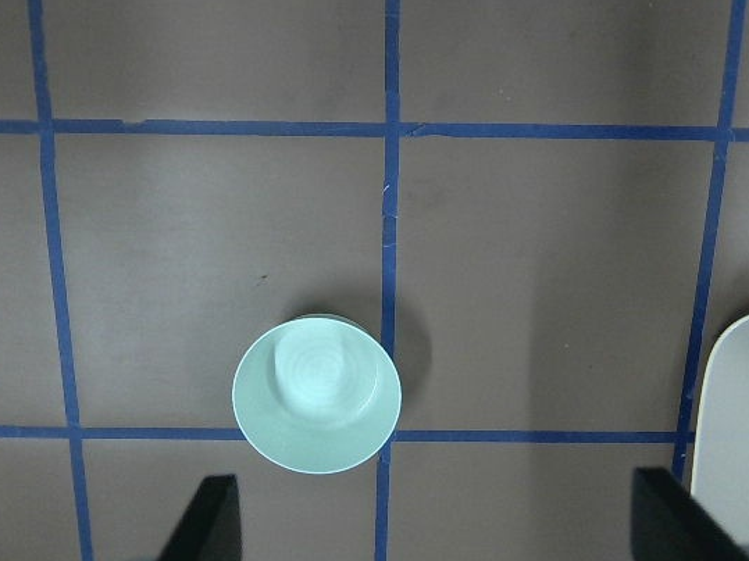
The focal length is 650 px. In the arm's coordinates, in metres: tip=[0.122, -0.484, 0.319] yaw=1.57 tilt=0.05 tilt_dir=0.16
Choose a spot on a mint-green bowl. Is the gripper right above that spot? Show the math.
Mint-green bowl: at (317, 392)
Spot straight below the gripper: (397, 259)
Gap right in the picture ≈ -0.063 m
Gap up in the picture ≈ -0.104 m
Picture right, in the arm's axes = (cos(yaw), sin(yaw)) = (cos(1.57), sin(1.57)) = (0.001, 1.000)
Picture up, in the arm's axes = (-sin(yaw), cos(yaw)) = (-1.000, 0.001)
Move = gap right · picture right + gap up · picture up = -0.063 · (0.001, 1.000) + (-0.104) · (-1.000, 0.001) = (0.104, -0.063) m
New position = tip + move = (0.122, -0.484) + (0.104, -0.063) = (0.226, -0.547) m
Length of the move = √(0.104² + (-0.063)²) = 0.122 m
Lined up (within 0.02 m)? 0.122 ≥ 0.02, so no
